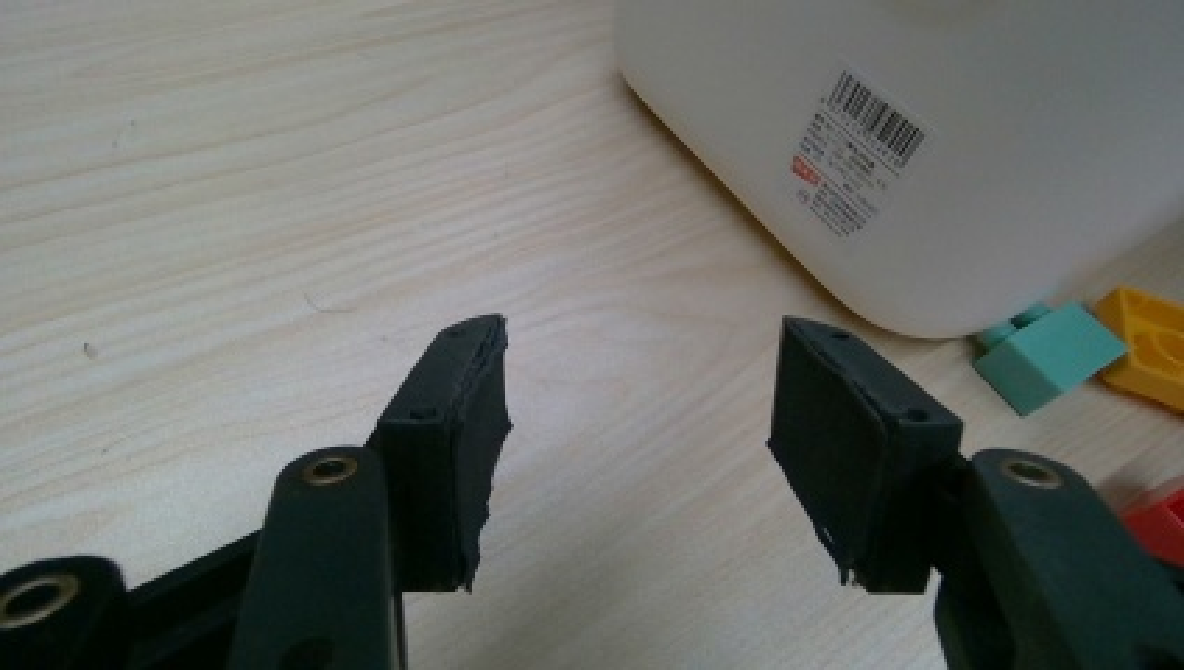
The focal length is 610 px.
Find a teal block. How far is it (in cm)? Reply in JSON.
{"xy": [1051, 353], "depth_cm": 16.2}
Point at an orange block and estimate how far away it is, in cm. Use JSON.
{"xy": [1151, 336], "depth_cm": 17.5}
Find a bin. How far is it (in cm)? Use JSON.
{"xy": [981, 127], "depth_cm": 11.9}
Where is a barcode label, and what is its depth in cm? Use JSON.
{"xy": [855, 157], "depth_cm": 14.3}
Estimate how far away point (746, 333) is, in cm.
17.3
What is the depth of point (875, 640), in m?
0.131
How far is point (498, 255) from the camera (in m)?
0.179
